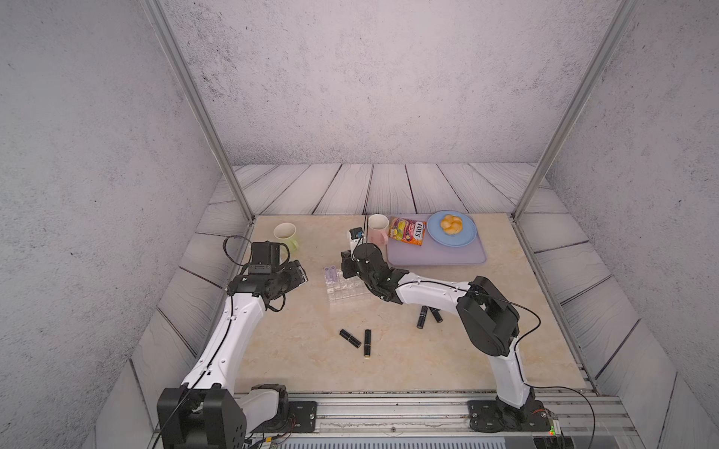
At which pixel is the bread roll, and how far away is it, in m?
(451, 225), 1.151 m
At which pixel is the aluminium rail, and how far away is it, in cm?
(364, 414), 75.9 cm
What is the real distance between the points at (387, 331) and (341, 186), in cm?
59.0
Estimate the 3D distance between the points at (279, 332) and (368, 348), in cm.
29.1
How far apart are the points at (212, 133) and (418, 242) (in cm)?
82.8
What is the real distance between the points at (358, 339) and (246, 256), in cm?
55.7
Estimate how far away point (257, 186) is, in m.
1.155
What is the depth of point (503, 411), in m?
0.659
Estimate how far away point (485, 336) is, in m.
0.510
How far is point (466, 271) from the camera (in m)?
1.052
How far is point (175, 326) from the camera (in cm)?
79.3
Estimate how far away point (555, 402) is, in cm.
77.6
